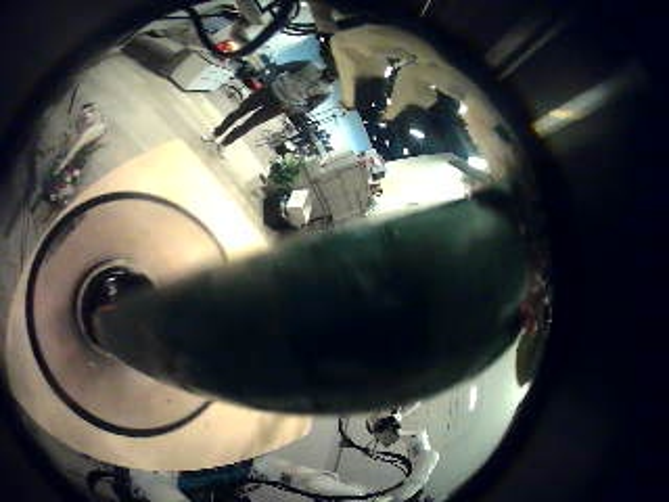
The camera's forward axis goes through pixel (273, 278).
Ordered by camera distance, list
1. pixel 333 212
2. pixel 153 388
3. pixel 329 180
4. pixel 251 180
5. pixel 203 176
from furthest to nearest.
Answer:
pixel 333 212, pixel 251 180, pixel 329 180, pixel 203 176, pixel 153 388

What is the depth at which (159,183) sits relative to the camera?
10.67 inches

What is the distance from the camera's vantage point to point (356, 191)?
1756 mm

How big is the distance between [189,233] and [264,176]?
2075 mm

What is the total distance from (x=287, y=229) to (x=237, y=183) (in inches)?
35.08

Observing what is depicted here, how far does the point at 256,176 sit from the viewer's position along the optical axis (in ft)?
6.681

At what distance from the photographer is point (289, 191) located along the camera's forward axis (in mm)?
1929

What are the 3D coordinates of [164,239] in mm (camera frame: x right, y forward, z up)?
(-73, 91, 26)

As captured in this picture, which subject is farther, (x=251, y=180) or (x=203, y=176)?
(x=251, y=180)

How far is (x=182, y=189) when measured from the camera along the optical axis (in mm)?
323

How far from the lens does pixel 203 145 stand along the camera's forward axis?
1.264m

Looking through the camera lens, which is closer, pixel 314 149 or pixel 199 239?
pixel 199 239

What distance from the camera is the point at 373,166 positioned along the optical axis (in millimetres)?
1483

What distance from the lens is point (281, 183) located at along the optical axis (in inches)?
66.81

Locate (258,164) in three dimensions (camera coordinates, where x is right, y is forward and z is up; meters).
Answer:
(-0.236, 2.156, 1.830)

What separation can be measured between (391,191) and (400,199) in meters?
0.201

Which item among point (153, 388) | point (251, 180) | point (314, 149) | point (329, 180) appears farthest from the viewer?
point (314, 149)

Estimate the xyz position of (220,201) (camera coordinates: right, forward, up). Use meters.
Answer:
(-0.157, 0.427, 0.229)

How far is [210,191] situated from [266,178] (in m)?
1.717

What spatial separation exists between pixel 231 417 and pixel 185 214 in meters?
0.474

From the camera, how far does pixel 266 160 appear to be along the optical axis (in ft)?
7.905

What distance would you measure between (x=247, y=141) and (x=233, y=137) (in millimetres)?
941

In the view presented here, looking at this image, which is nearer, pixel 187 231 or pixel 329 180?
pixel 187 231
